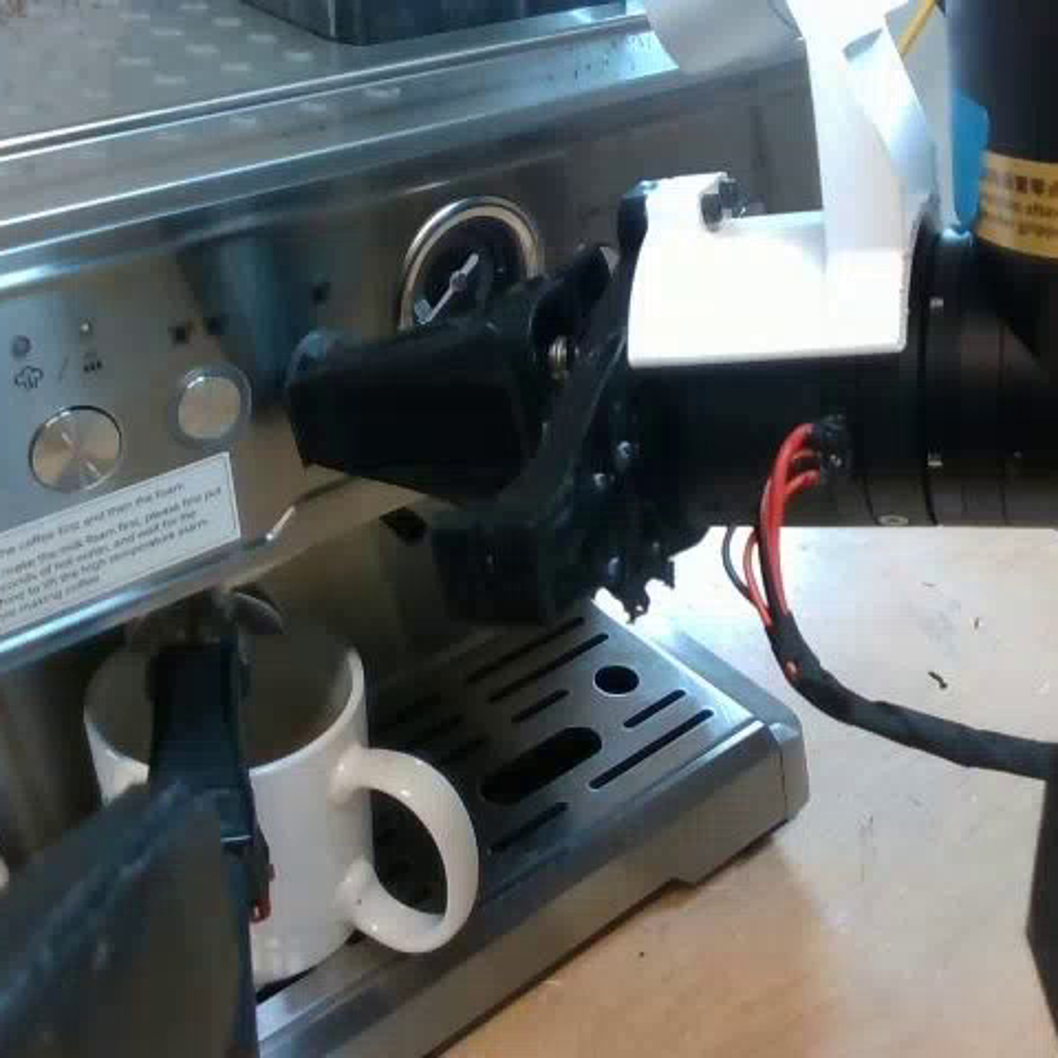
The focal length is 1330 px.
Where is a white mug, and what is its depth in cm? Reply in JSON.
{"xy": [316, 770], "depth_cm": 38.3}
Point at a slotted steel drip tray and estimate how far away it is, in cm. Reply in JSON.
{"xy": [613, 761], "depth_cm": 51.3}
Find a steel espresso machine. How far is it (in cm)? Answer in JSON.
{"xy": [128, 197], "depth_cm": 26.2}
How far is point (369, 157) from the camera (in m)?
0.294
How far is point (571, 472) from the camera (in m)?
0.220
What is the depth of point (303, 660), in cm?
41.1
